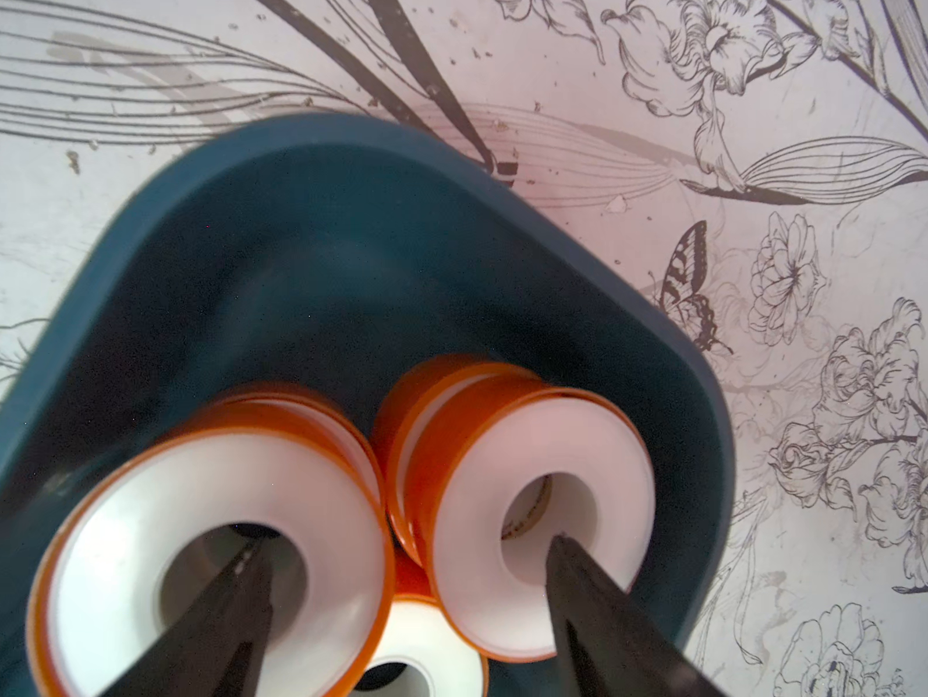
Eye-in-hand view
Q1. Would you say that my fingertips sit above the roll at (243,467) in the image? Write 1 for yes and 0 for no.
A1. 0

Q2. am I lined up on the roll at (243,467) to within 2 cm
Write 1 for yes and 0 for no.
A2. 0

